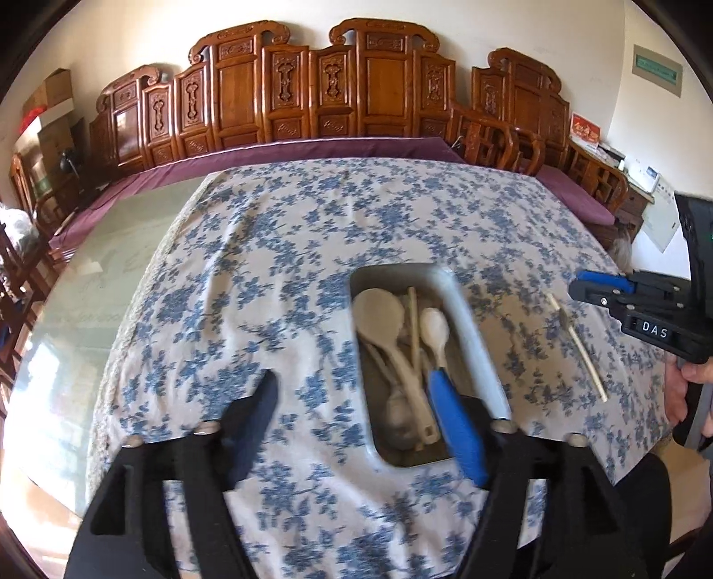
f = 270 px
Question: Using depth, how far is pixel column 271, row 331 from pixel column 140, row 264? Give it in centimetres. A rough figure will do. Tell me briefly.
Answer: Pixel column 271, row 331 and pixel column 140, row 264 sit about 32 cm from each other.

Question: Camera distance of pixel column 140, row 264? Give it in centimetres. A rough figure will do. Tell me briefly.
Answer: From the lens, pixel column 140, row 264 is about 38 cm away.

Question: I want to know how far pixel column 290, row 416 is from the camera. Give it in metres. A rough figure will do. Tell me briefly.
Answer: The z-distance from the camera to pixel column 290, row 416 is 0.25 m.

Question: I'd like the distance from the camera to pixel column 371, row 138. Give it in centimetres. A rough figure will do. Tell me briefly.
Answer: Measured from the camera, pixel column 371, row 138 is 110 cm away.

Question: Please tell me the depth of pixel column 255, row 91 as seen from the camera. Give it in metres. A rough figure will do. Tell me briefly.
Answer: The camera is separated from pixel column 255, row 91 by 0.94 m.

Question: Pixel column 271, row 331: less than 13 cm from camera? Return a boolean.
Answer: false

